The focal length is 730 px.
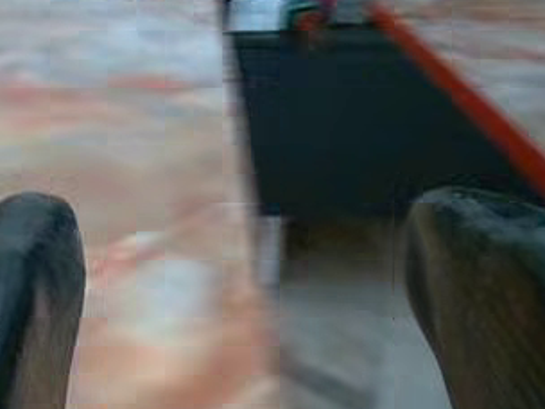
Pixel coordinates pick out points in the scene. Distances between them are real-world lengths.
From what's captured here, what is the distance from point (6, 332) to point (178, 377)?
15.2 centimetres

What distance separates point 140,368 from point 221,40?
0.421 meters

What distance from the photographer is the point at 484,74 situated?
0.515 meters

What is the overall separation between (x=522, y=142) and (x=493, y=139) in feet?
0.123

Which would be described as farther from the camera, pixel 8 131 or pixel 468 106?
pixel 468 106

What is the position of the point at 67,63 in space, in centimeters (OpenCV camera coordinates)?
(-14.6, -10.0, 51.4)

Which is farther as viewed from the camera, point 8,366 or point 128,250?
point 128,250

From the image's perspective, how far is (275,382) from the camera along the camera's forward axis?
0.686 ft

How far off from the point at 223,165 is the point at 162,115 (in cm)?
8.1

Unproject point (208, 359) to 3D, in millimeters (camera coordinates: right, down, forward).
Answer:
(-19, 47, 215)

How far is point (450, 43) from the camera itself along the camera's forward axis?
1.957 feet

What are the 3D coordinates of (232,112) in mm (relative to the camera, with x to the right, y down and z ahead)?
(-24, -53, 428)

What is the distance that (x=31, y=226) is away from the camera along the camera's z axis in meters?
0.076

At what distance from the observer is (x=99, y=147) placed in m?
0.368

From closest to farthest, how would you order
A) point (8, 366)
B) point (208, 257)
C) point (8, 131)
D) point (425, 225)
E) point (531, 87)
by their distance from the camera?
point (8, 366), point (425, 225), point (208, 257), point (8, 131), point (531, 87)

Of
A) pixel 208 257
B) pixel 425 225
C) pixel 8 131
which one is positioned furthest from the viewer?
pixel 8 131

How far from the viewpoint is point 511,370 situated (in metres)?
0.075

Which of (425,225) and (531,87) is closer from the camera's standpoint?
(425,225)

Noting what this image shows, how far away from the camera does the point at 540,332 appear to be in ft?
0.230

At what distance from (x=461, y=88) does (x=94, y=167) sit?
10.66 inches

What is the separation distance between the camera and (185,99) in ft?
1.462

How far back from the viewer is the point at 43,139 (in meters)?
0.376
